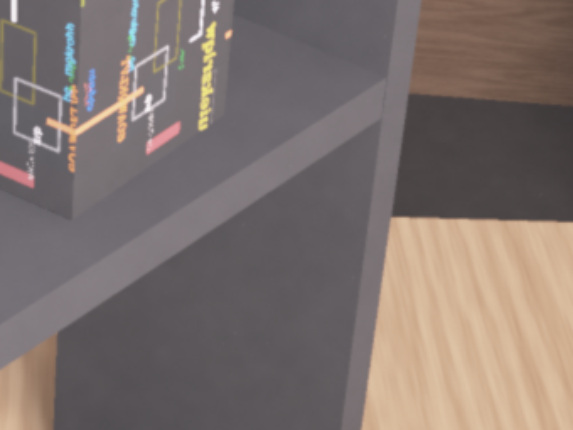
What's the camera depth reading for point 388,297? approximately 1166 mm
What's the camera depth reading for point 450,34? approximately 2961 mm
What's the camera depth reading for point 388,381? approximately 1101 mm
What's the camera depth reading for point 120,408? approximately 973 mm
